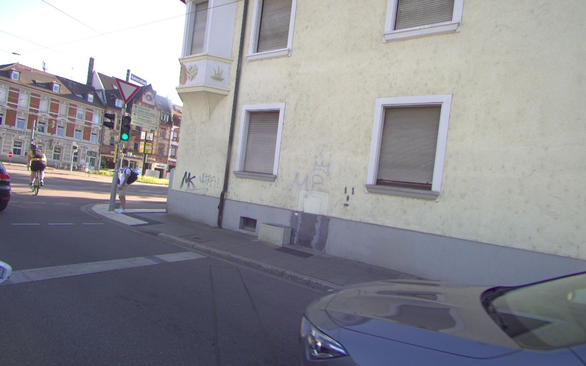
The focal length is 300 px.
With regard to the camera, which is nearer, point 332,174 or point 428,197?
point 428,197

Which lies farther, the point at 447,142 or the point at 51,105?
the point at 51,105

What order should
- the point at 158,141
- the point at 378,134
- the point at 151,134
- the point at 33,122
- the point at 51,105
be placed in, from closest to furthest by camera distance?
the point at 378,134 → the point at 151,134 → the point at 33,122 → the point at 51,105 → the point at 158,141

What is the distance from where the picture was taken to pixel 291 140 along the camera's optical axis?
7.96 meters

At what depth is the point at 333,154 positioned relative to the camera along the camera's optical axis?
730 centimetres

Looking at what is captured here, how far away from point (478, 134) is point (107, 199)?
1472 cm

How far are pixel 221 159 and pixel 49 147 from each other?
53.9 metres

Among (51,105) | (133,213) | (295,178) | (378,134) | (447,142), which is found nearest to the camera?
(447,142)

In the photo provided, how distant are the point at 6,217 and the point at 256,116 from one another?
652 centimetres

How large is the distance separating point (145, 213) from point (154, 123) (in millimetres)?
3201

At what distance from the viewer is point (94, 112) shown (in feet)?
174

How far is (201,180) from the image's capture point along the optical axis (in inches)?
381

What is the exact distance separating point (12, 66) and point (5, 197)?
5699 centimetres

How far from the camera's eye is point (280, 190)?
8.07m

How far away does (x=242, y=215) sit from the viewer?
860 centimetres

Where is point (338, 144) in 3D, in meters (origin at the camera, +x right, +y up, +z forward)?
(1.06, 1.09, 7.27)

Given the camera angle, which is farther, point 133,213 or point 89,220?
point 133,213

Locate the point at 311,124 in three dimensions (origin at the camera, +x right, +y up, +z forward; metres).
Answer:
(0.44, 1.64, 7.64)

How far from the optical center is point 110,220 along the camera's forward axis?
8.71 meters

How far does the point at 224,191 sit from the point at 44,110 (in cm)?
5475

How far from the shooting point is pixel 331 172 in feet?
24.0

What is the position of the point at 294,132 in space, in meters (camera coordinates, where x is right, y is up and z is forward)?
(0.00, 1.48, 7.93)

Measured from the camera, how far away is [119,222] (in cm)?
864
